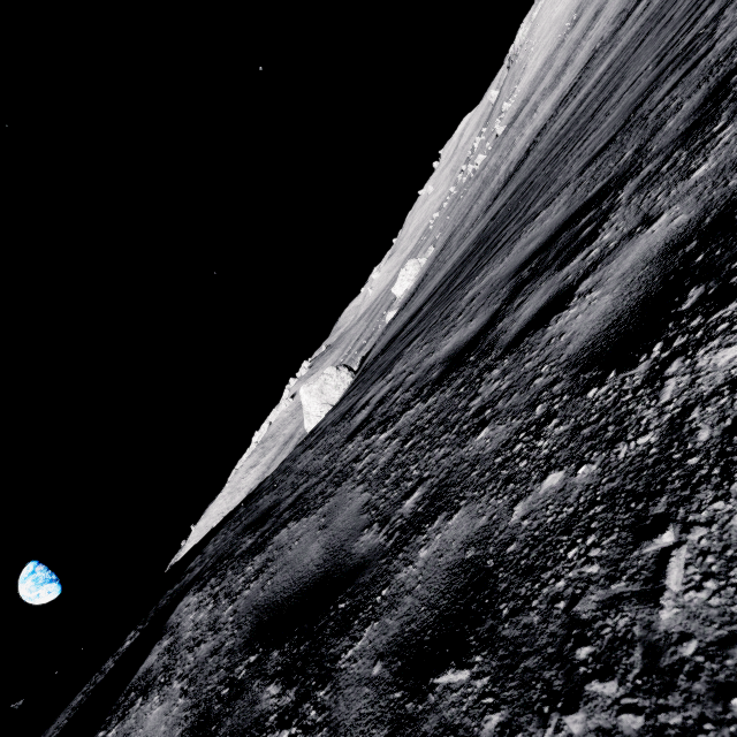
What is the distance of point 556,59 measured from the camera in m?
55.2

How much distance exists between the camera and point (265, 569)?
3451 millimetres

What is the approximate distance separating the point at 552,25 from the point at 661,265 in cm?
11345

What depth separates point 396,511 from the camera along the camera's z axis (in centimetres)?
223

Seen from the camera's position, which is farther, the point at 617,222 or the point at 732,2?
the point at 732,2

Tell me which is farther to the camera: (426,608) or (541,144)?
(541,144)

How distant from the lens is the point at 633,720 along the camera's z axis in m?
0.64

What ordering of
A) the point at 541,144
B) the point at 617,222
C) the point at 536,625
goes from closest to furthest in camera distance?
the point at 536,625 → the point at 617,222 → the point at 541,144

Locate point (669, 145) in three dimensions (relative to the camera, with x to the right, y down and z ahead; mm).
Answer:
(2298, -1701, 2812)

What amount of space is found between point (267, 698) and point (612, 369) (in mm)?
2148

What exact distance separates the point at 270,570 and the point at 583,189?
5398 millimetres

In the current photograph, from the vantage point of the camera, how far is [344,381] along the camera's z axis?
2841cm

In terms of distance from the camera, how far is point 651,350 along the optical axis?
52.7 inches

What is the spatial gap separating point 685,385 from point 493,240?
9.26m

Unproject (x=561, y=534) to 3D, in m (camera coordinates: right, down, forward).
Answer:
(0.57, 0.49, 1.08)

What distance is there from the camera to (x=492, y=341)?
313 centimetres

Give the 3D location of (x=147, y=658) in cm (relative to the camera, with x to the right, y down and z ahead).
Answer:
(-253, 333, 423)

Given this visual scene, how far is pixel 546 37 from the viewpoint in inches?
3110

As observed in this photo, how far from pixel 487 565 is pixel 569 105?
28223mm

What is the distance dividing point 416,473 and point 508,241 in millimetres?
5430

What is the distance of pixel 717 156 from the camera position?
1987 mm

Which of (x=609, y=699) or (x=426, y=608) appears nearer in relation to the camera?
(x=609, y=699)

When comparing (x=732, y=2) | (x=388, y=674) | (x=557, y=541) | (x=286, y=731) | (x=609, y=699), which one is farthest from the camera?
(x=732, y=2)
